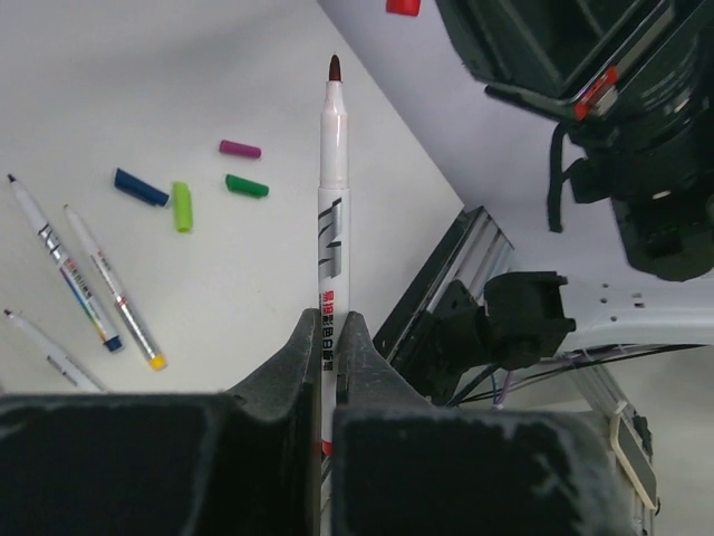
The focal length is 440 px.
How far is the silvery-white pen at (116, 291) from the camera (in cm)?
30.7
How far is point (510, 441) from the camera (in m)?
0.032
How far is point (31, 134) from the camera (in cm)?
30.5
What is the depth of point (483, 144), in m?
0.660
